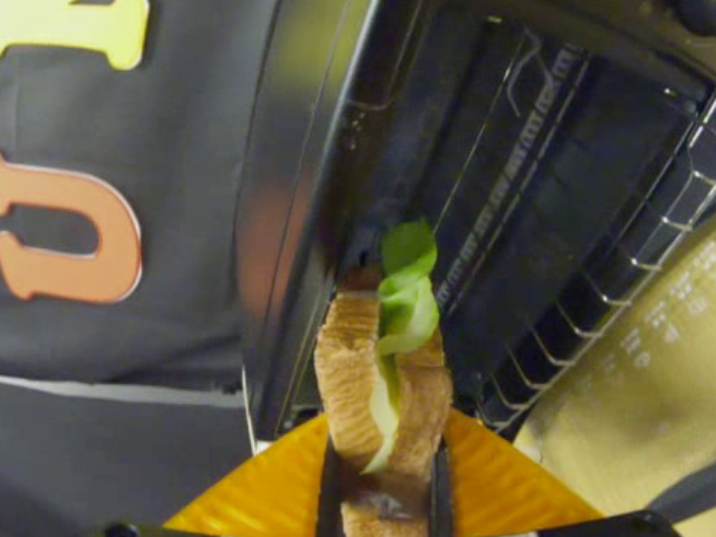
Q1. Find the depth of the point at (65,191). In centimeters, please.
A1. 55.6

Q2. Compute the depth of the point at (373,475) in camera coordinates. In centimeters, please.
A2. 11.7

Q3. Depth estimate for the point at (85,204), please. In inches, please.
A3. 22.7

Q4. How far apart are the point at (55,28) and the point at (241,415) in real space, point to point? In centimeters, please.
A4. 82.2

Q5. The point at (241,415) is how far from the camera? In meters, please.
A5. 0.861

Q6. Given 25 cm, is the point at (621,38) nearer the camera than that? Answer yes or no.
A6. Yes

